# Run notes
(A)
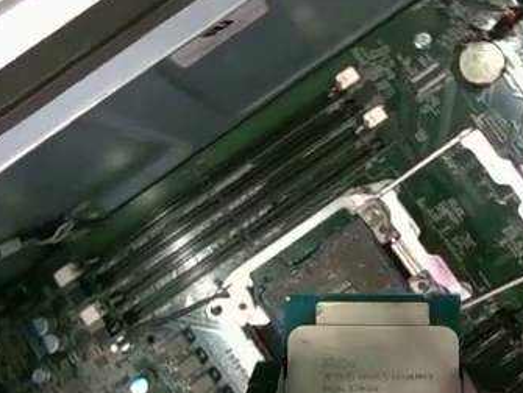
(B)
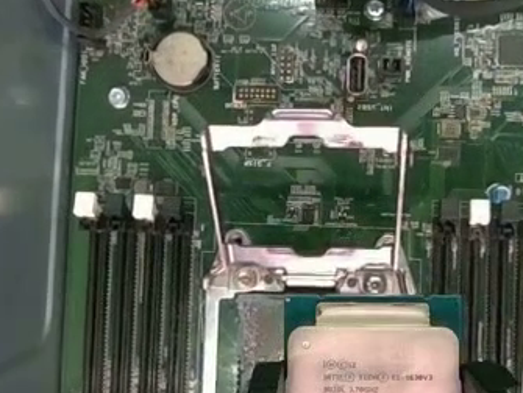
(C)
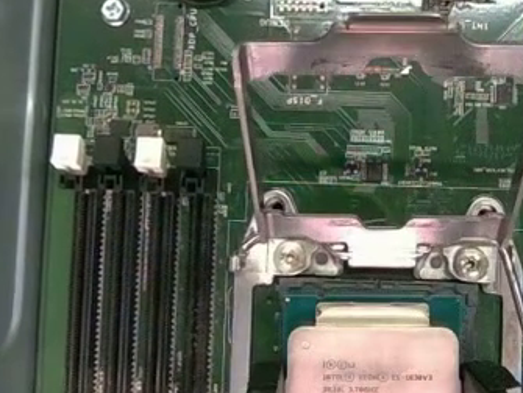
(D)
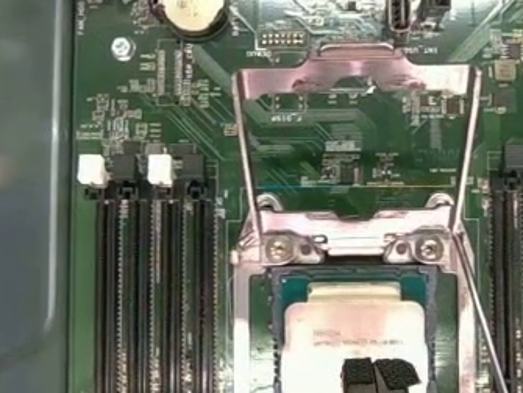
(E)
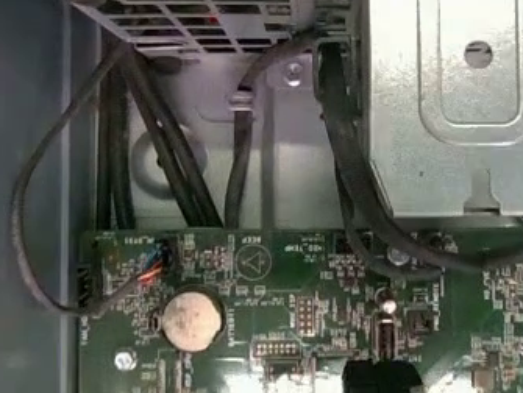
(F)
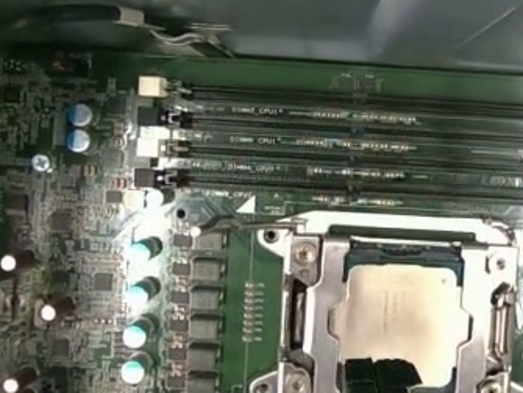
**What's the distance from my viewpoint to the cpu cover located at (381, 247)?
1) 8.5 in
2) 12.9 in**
1) 8.5 in

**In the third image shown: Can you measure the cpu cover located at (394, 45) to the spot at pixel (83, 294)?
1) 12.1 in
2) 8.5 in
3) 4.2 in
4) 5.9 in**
3) 4.2 in

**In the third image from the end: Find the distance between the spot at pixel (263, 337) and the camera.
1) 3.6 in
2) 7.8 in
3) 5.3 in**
2) 7.8 in

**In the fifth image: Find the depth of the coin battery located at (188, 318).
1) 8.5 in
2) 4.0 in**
1) 8.5 in

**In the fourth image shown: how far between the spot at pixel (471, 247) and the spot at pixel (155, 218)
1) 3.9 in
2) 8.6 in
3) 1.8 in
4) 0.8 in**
1) 3.9 in

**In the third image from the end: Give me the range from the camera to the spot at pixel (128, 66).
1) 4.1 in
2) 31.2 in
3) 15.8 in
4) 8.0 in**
4) 8.0 in

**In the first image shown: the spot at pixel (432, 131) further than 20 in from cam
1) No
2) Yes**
1) No

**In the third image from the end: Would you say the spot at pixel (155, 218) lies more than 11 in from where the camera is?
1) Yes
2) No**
2) No

